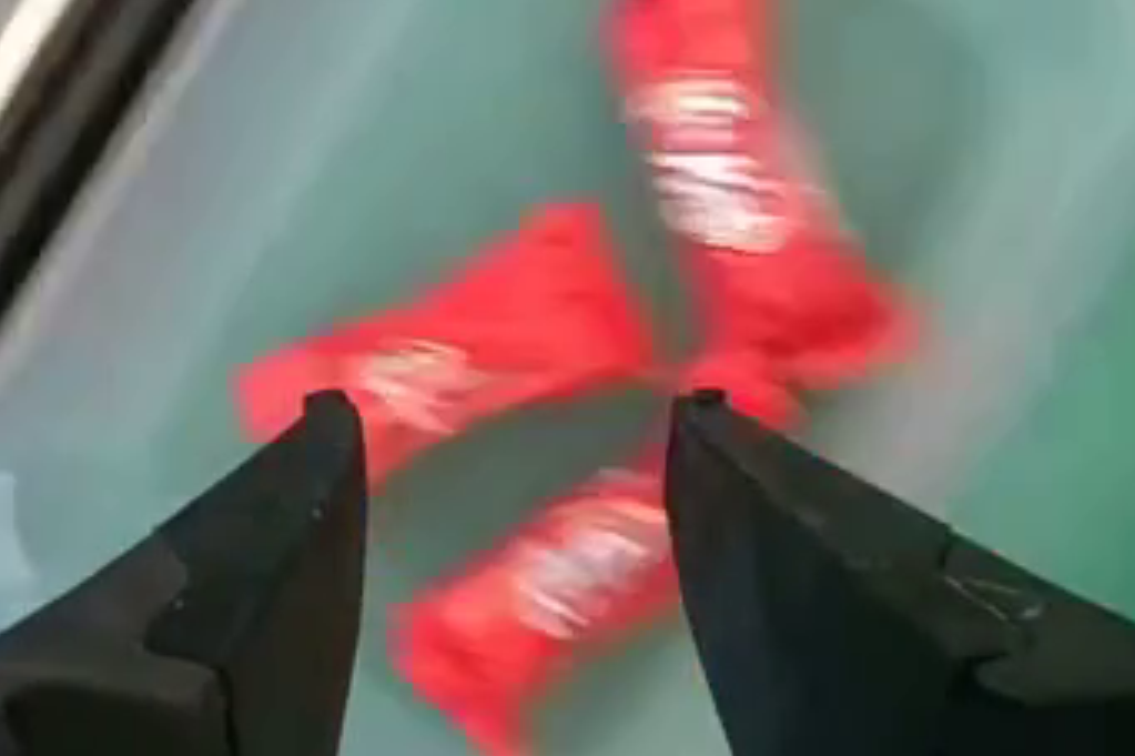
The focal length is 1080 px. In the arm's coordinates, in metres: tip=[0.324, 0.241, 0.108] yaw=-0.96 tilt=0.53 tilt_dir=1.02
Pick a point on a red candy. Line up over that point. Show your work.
Red candy: at (527, 331)
Going straight down, the gripper lands at: (599, 422)
Error right in the picture ~ -0.012 m
Error up in the picture ~ 0.017 m
Picture right, in the arm's axes = (cos(yaw), sin(yaw)) = (cos(-0.96), sin(-0.96)) = (0.574, -0.819)
Picture up, in the arm's axes = (-sin(yaw), cos(yaw)) = (0.819, 0.574)
Move = error right * picture right + error up * picture up = -0.012 * (0.574, -0.819) + 0.017 * (0.819, 0.574) = (0.007, 0.020) m
Target = tip + move = (0.324, 0.241) + (0.007, 0.020) = (0.331, 0.261) m
Distance to move = sqrt(0.007**2 + 0.020**2) = 0.021 m
Already lined up (within 0.02 m)? 0.021 >= 0.02, so no
